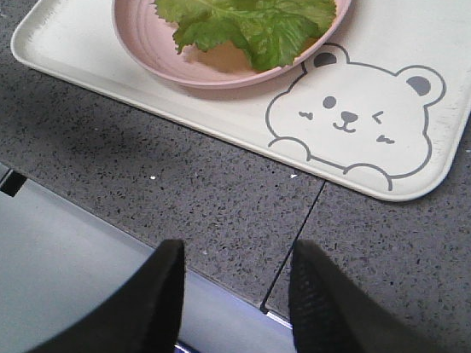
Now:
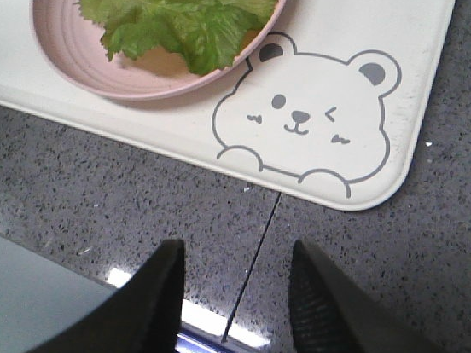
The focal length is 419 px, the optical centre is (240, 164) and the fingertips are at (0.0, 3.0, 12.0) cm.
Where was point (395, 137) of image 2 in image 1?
[437, 141]
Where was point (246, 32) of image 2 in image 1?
[307, 38]
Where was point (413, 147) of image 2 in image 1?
[454, 151]
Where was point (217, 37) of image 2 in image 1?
[280, 38]
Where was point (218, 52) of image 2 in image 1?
[281, 52]
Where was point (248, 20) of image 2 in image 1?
[310, 28]
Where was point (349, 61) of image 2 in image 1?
[397, 73]
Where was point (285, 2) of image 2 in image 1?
[343, 17]
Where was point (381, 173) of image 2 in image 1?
[422, 172]
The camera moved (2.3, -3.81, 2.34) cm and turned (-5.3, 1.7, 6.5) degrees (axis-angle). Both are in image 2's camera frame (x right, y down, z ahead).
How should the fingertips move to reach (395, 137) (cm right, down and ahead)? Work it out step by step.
Match in image 1: (437, 141)
Lens distortion: small
Without the rotation = (437, 141) rotated by (5.3, -1.7, -6.5) degrees = (418, 81)
Disparity in y = 81 - 137 = -56 px
Pixels from centre = 81 - 164 = -83 px
Depth = (focal length × move down - pixels from centre × move ahead) / disparity = (419 × (-3.81) - (-83) × 2.34) / (-56) = (-1596.39 - (-194.22)) / (-56) = -1402.17 / (-56) = 25.0 cm
Right of the camera = (x - centre x) × depth / focal length = (395 - 240) × 25.0 / 419 = 9.2 cm
Down from the camera = (y - centre y) × depth / focal length = (137 - 164) × 25.0 / 419 = -1.6 cm
From the fingertips = (right, down, depth) - fingertips = (9.2, -1.6, 25.0) - (0.0, 3.0, 12.0) = (9.2, -4.6, 13.0) cm
Between the fingers? no
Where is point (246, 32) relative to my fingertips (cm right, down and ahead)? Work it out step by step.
Match in image 1: (307, 38)
Lens distortion: small
Without the rotation = (307, 38) rotated by (5.3, -1.7, -6.5) degrees = (279, -11)
Disparity in y = -11 - 32 = -43 px
Pixels from centre = -11 - 164 = -175 px
Depth = (focal length × move down - pixels from centre × move ahead) / disparity = (419 × (-3.81) - (-175) × 2.34) / (-43) = (-1596.39 - (-409.5)) / (-43) = -1186.89 / (-43) = 27.6 cm
Right of the camera = (x - centre x) × depth / focal length = (246 - 240) × 27.6 / 419 = 0.4 cm
Down from the camera = (y - centre y) × depth / focal length = (32 - 164) × 27.6 / 419 = -8.7 cm
From the fingertips = (right, down, depth) - fingertips = (0.4, -8.7, 27.6) - (0.0, 3.0, 12.0) = (0.4, -11.7, 15.6) cm
Between the fingers? no
